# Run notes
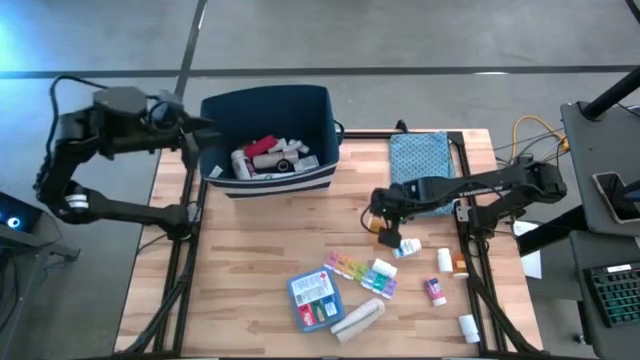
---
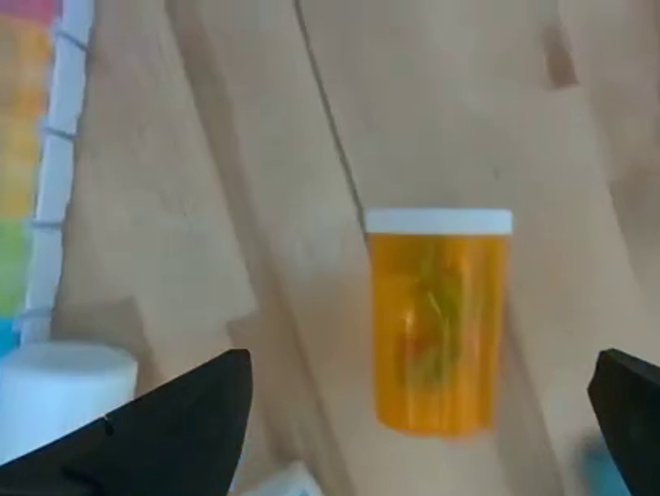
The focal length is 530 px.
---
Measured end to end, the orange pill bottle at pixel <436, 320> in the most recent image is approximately 0.07 m.
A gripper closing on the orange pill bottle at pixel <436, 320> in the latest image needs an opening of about 0.04 m.
